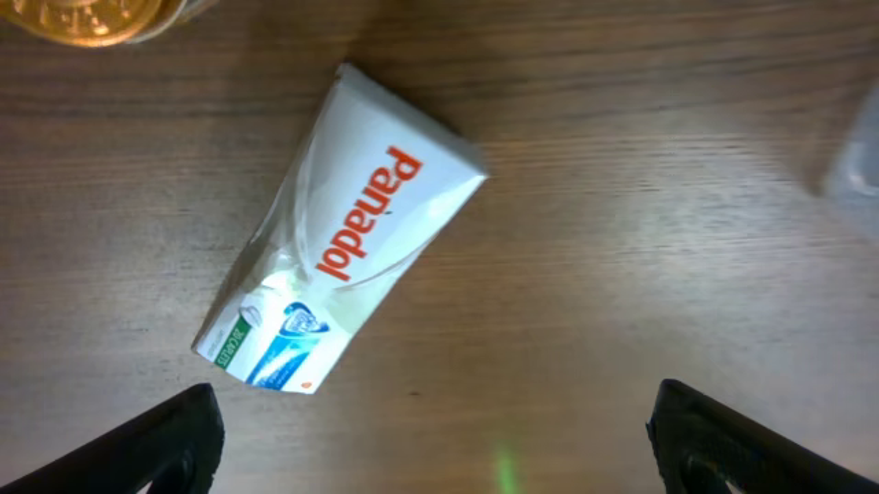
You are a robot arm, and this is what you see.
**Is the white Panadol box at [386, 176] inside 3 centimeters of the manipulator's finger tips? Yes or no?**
no

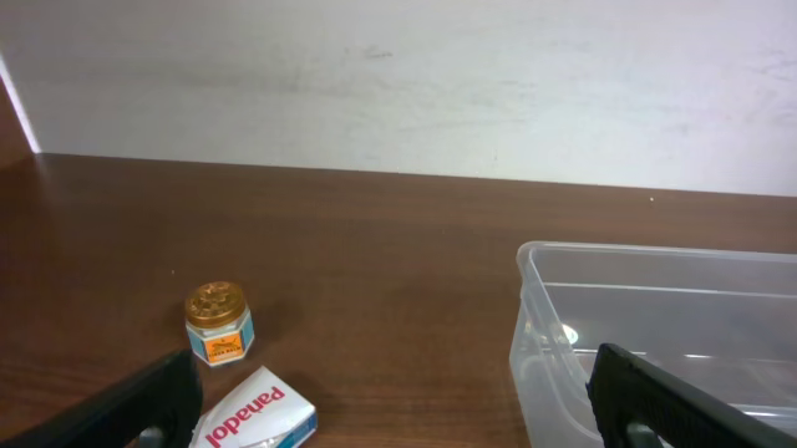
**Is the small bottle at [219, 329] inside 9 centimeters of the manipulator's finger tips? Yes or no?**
no

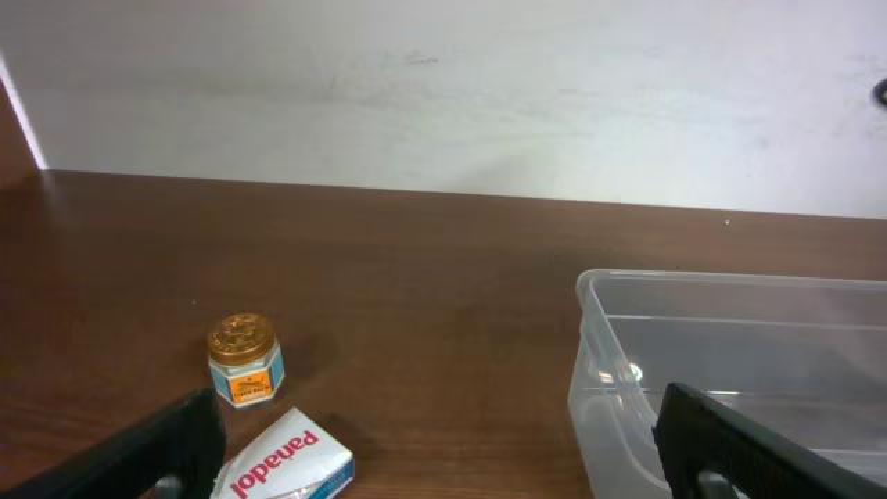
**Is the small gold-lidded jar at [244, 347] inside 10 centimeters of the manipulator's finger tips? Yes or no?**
no

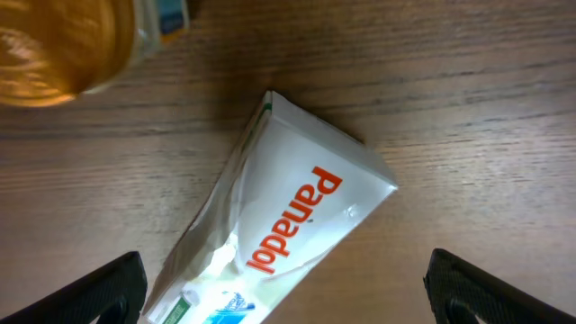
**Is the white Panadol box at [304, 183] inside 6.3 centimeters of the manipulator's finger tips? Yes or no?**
yes

